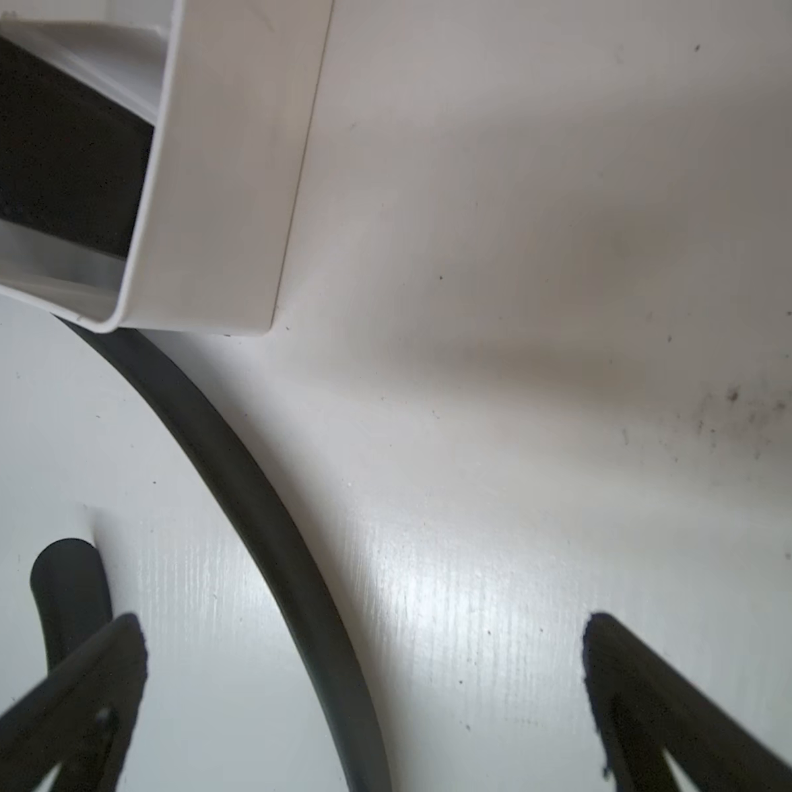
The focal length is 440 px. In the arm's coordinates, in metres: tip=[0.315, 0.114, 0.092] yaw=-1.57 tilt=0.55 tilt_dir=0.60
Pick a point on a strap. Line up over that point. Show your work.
Strap: at (265, 493)
Where the gripper would land: (427, 523)
Offset right in the picture ~ -0.070 m
Offset up in the picture ~ 0.007 m
Picture right, in the arm's axes = (cos(yaw), sin(yaw)) = (cos(-1.57), sin(-1.57)) = (0.001, -1.000)
Picture up, in the arm's axes = (-sin(yaw), cos(yaw)) = (1.000, 0.001)
Move = offset right * picture right + offset up * picture up = -0.070 * (0.001, -1.000) + 0.007 * (1.000, 0.001) = (0.007, 0.070) m
New position = tip + move = (0.315, 0.114) + (0.007, 0.070) = (0.322, 0.184) m
Distance to move = sqrt(0.007**2 + 0.070**2) = 0.070 m
Lined up already (within 0.02 m)? 0.070 >= 0.02, so no
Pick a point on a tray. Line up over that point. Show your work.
Tray: at (231, 172)
Where the gripper would land: (427, 523)
Offset right in the picture ~ -0.059 m
Offset up in the picture ~ 0.117 m
Picture right, in the arm's axes = (cos(yaw), sin(yaw)) = (cos(-1.57), sin(-1.57)) = (0.001, -1.000)
Picture up, in the arm's axes = (-sin(yaw), cos(yaw)) = (1.000, 0.001)
Move = offset right * picture right + offset up * picture up = -0.059 * (0.001, -1.000) + 0.117 * (1.000, 0.001) = (0.117, 0.059) m
New position = tip + move = (0.315, 0.114) + (0.117, 0.059) = (0.432, 0.173) m
Distance to move = sqrt(0.117**2 + 0.059**2) = 0.131 m
Lined up already (within 0.02 m)? 0.131 >= 0.02, so no
